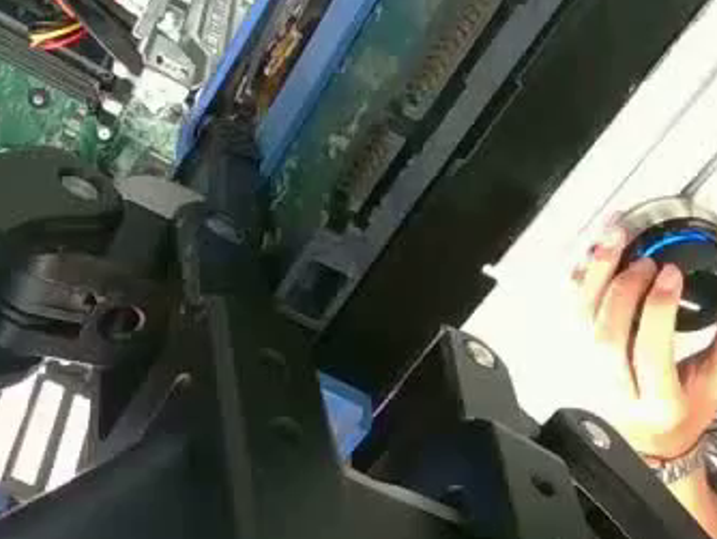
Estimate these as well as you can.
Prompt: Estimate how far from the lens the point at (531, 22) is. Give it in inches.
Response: 4.0in

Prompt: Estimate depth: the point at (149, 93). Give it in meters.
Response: 0.367m

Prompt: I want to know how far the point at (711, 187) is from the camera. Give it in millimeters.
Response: 532mm

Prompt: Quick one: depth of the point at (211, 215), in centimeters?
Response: 12.1cm

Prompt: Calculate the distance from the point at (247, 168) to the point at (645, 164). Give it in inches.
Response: 16.5in

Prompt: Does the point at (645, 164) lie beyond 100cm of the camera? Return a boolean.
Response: false

